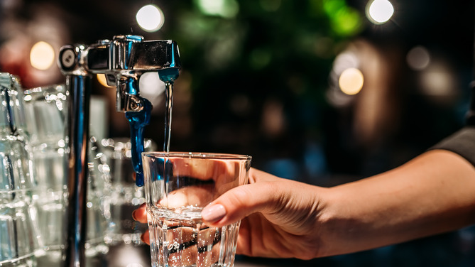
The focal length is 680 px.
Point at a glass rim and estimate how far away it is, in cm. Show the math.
Position in the image: (194, 155)
Opposite edges: (141, 154), (250, 157)
Size in the image = sqrt((250 - 141)^2 + (157 - 154)^2) = 109 px
Physical size: about 8.6 cm
Depth = focal length * physical size / size in the image = 680 * 8.6 / 109 = 53.7 cm
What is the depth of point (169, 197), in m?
0.541
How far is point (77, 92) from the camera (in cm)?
61.7
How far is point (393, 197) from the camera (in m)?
0.715
